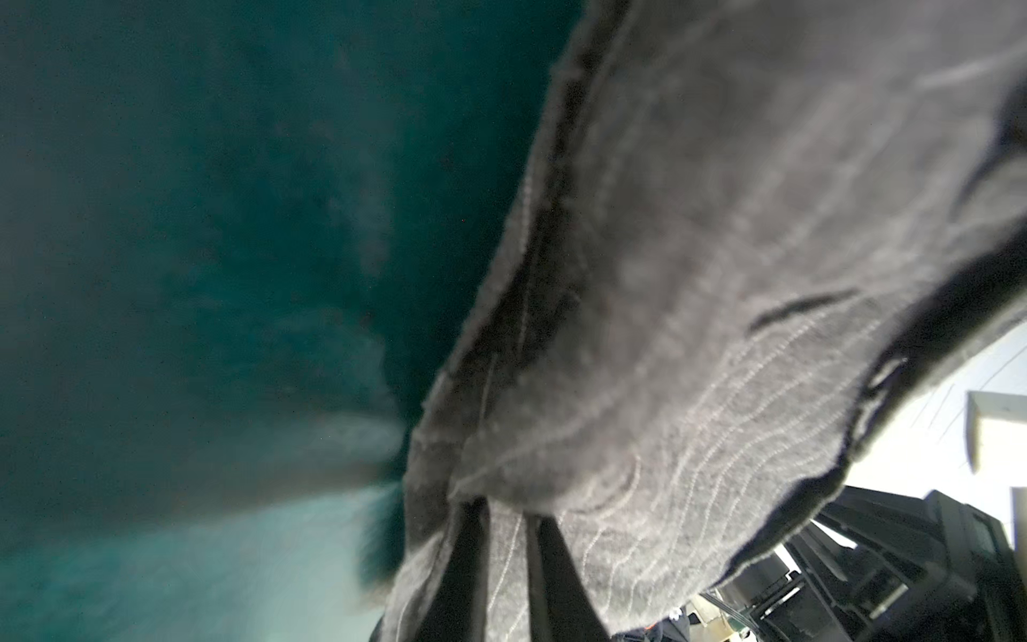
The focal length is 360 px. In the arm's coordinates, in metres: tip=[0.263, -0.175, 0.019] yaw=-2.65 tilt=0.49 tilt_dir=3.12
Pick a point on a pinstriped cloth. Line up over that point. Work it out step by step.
Pinstriped cloth: at (711, 431)
Spot straight below the gripper: (505, 524)
Gap right in the image ≈ 0.053 m
Gap up in the image ≈ 0.020 m
Image right, in the arm's axes = (cos(yaw), sin(yaw)) = (cos(-2.65), sin(-2.65)) = (-0.882, -0.472)
Image up, in the arm's axes = (-sin(yaw), cos(yaw)) = (0.472, -0.882)
Move = gap right × image right + gap up × image up = 0.053 × (-0.882, -0.472) + 0.020 × (0.472, -0.882) = (-0.037, -0.043) m
Goal = tip + move = (0.263, -0.175) + (-0.037, -0.043) = (0.226, -0.218) m
Distance to move = √((-0.037)² + (-0.043)²) = 0.057 m
Already lined up (within 0.02 m)? 0.057 ≥ 0.02, so no
